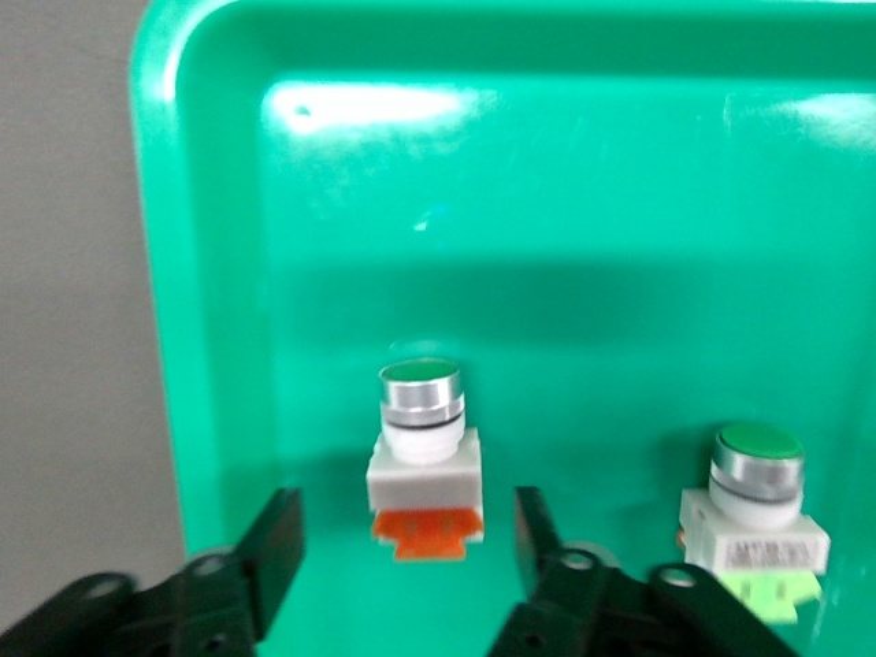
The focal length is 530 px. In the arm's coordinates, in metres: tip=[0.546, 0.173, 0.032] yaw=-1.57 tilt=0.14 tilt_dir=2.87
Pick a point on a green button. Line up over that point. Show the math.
Green button: pixel (753, 438)
Spot straight below the gripper: (411, 517)
Error right in the image ≈ 0.117 m
Error up in the image ≈ 0.020 m
Image right, in the arm's axes = (cos(yaw), sin(yaw)) = (cos(-1.57), sin(-1.57)) = (0.001, -1.000)
Image up, in the arm's axes = (-sin(yaw), cos(yaw)) = (1.000, 0.001)
Move = error right × image right + error up × image up = 0.117 × (0.001, -1.000) + 0.020 × (1.000, 0.001) = (0.020, -0.117) m
New position = tip + move = (0.546, 0.173) + (0.020, -0.117) = (0.566, 0.056) m
Distance to move = √(0.020² + (-0.117)²) = 0.119 m
Lined up before the move (within 0.02 m)? 0.119 ≥ 0.02, so no
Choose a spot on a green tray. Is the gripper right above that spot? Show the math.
Green tray: pixel (607, 205)
Spot straight below the gripper: (411, 517)
Error right in the image ≈ 0.064 m
Error up in the image ≈ 0.098 m
Image right, in the arm's axes = (cos(yaw), sin(yaw)) = (cos(-1.57), sin(-1.57)) = (0.001, -1.000)
Image up, in the arm's axes = (-sin(yaw), cos(yaw)) = (1.000, 0.001)
Move = error right × image right + error up × image up = 0.064 × (0.001, -1.000) + 0.098 × (1.000, 0.001) = (0.098, -0.064) m
New position = tip + move = (0.546, 0.173) + (0.098, -0.064) = (0.644, 0.109) m
Distance to move = √(0.098² + (-0.064)²) = 0.117 m
Lined up (within 0.02 m)? 0.117 ≥ 0.02, so no
